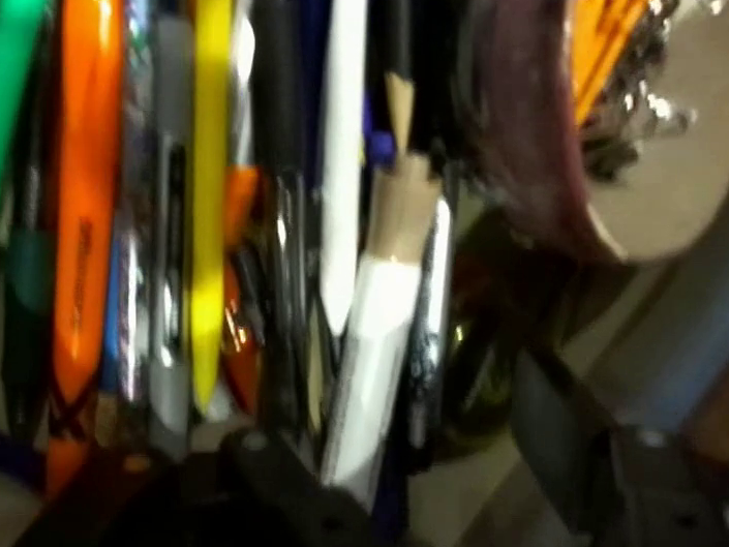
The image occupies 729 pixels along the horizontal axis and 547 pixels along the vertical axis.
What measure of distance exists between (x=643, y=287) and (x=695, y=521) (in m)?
0.18

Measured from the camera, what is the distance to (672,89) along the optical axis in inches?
9.25

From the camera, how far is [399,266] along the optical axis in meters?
0.20

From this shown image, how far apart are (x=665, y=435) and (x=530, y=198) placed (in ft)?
0.23

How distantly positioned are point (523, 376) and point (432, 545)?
0.397 ft

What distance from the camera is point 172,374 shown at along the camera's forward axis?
0.617 feet

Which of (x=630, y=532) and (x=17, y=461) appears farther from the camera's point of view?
(x=17, y=461)

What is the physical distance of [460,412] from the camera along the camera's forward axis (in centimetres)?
24.1

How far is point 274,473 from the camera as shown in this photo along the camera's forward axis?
0.363ft

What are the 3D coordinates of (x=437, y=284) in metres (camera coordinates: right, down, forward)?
(0.020, 0.003, 0.219)

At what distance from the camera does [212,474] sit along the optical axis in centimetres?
11.9

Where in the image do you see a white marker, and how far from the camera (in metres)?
(373, 380), 0.210 metres

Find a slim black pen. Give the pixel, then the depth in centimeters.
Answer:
[280,70], 17.0 centimeters

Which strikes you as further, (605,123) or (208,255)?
(605,123)

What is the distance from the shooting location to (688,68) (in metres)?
0.23

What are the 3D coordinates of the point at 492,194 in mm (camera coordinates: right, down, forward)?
(31, -19, 195)

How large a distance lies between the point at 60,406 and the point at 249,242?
0.202ft

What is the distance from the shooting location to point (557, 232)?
7.49 inches

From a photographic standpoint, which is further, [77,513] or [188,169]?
[188,169]
